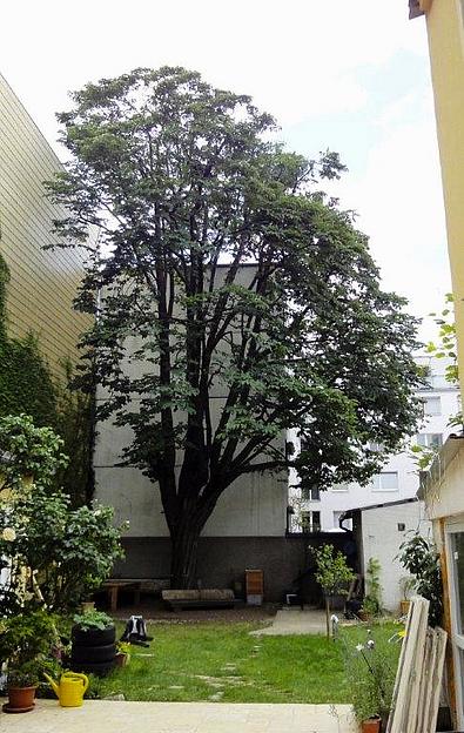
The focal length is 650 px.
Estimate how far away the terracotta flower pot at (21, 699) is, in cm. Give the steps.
Opposite edges: (3, 705), (35, 705)
Physical size ≈ 30.6 cm
Apparent size = 35 - 3 = 32 px
Distance = focal length · physical size / apparent size = 650 · 30.6 / 32 = 621.6 cm
